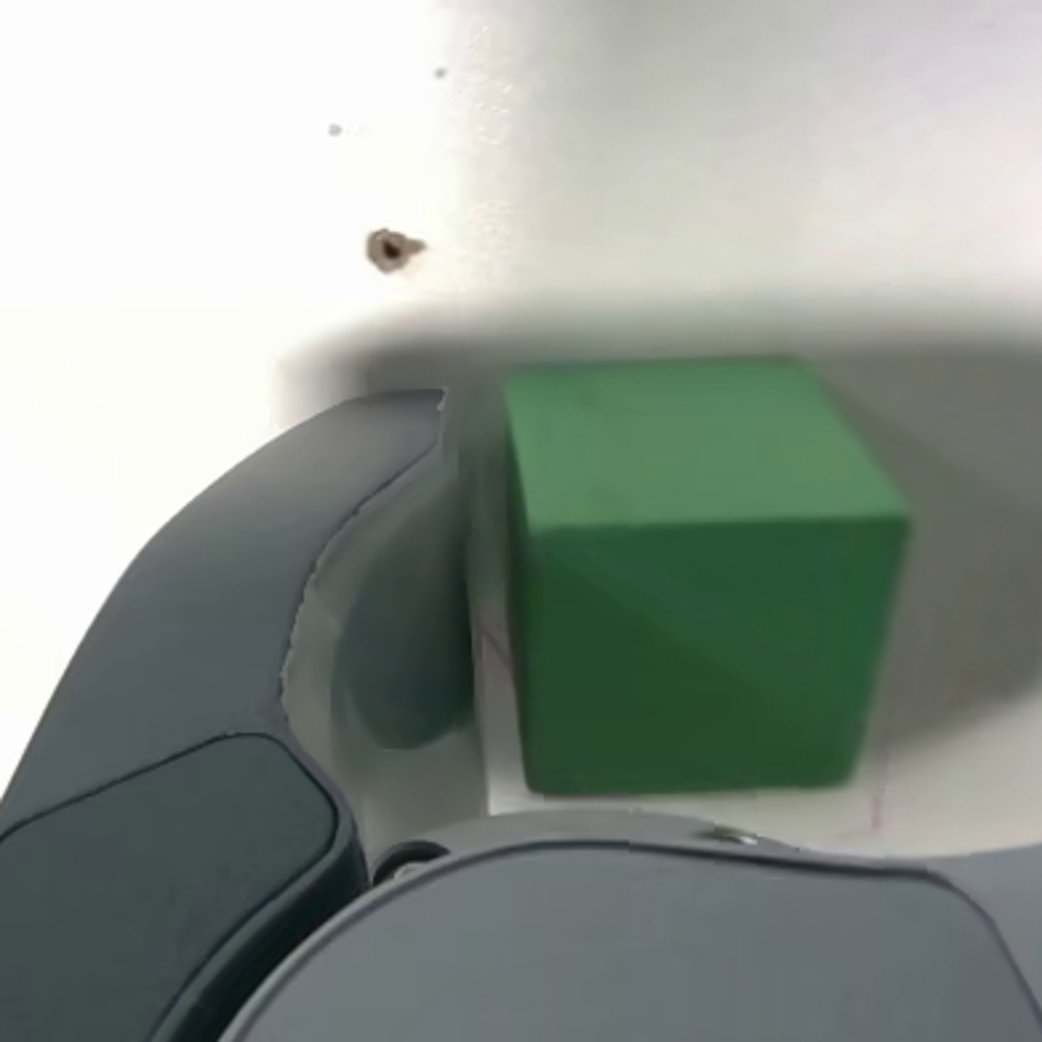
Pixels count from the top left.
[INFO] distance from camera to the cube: 11.1 cm
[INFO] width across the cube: 4.1 cm
